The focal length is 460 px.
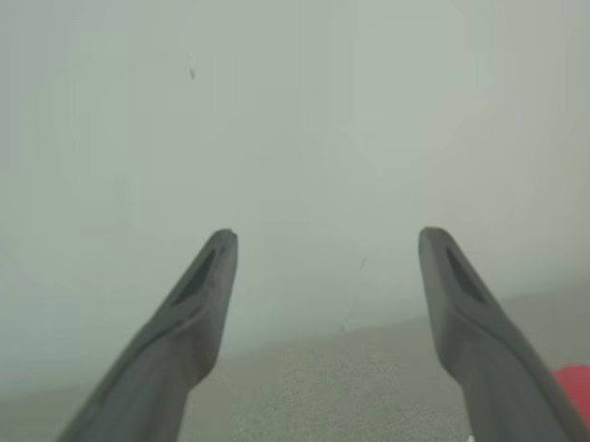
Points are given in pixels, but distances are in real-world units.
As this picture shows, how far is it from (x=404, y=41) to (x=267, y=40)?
15.9 centimetres

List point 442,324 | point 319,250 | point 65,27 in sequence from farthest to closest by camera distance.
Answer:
1. point 319,250
2. point 65,27
3. point 442,324

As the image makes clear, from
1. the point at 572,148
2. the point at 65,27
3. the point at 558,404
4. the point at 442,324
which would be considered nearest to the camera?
the point at 558,404

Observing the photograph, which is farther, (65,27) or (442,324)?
(65,27)

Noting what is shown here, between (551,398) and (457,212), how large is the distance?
559 millimetres

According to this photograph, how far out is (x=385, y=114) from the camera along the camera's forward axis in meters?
0.531

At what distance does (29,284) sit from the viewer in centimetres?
48.6

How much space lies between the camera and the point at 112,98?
18.12 inches

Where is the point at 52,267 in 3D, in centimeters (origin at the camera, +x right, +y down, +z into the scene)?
(-25.3, 5.0, 48.7)

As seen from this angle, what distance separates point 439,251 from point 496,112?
1.781 feet

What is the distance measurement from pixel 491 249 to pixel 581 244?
16.3 cm

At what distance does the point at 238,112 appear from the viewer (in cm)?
49.2

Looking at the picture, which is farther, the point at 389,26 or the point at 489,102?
the point at 489,102

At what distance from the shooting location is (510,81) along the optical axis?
1.833 ft

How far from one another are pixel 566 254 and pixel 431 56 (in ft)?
1.221

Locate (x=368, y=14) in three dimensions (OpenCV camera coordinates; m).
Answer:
(0.084, -0.228, 0.497)

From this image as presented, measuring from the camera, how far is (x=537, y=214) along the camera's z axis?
24.48 inches

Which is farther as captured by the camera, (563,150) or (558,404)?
(563,150)

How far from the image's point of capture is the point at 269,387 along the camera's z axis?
35.9 cm

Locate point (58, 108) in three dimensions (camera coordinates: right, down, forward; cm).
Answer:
(-22.7, -10.9, 45.1)

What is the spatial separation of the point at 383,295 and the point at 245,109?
0.296 m

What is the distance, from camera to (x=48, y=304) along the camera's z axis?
0.495 metres

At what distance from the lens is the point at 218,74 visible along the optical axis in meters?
0.477
